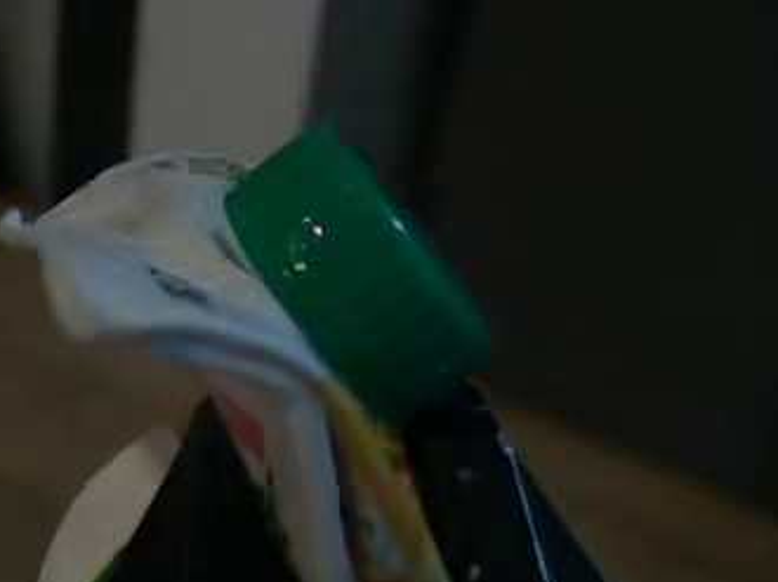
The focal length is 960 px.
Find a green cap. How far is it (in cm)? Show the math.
Pixel: (357, 265)
Endpoints: (267, 158), (447, 391)
Apparent size = sqrt((447 - 267)^2 + (391 - 158)^2) = 294 px
Real size ≈ 2.5 cm
Distance = focal length * real size / apparent size = 960 * 2.5 / 294 = 8.2 cm
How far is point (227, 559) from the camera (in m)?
0.07
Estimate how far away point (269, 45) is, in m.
0.62
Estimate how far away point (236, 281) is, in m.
0.08
